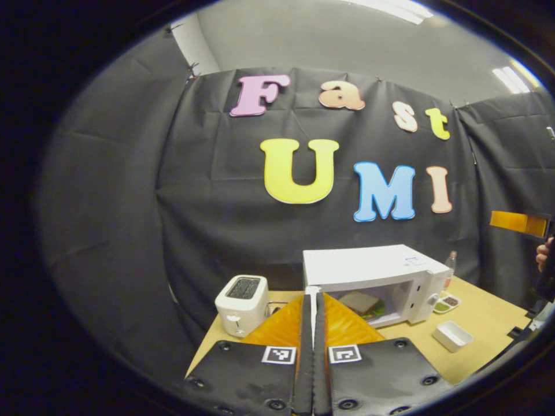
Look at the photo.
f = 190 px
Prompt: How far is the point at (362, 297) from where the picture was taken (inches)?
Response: 22.0in

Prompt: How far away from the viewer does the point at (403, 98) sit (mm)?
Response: 774mm

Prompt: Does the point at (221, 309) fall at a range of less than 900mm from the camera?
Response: yep

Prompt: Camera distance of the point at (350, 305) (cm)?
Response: 52.7cm

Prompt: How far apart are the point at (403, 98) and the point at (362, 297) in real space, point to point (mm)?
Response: 1305mm

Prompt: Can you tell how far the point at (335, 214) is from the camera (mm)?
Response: 822mm

